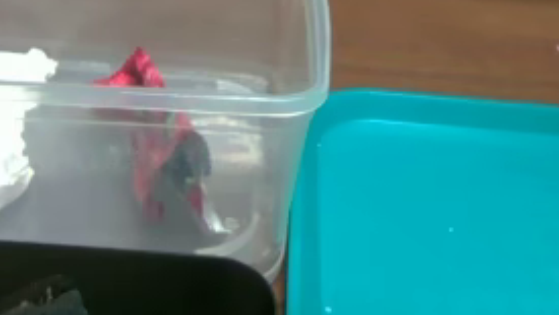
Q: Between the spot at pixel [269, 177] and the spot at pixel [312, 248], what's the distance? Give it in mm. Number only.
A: 72
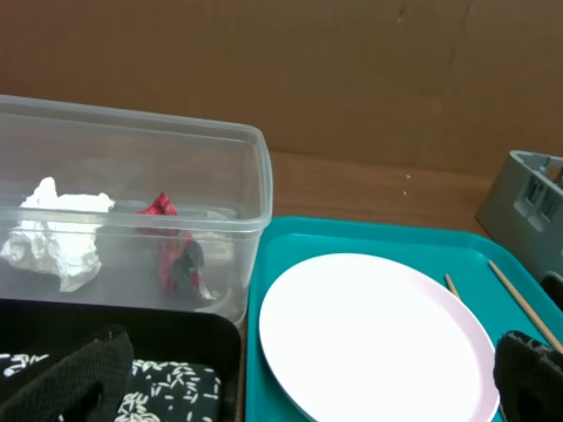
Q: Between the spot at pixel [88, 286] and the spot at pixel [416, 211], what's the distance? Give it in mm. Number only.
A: 408
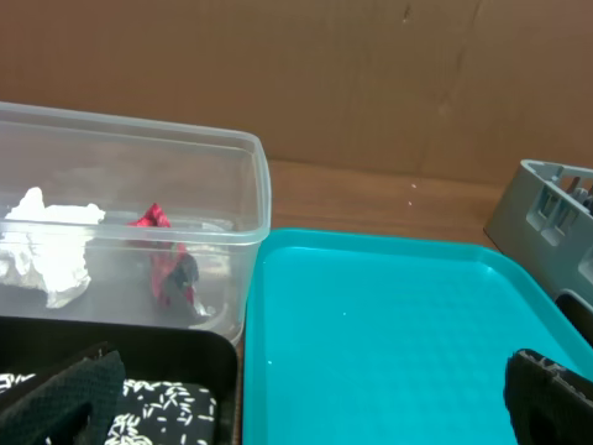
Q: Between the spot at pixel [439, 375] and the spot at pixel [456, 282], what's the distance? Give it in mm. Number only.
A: 136
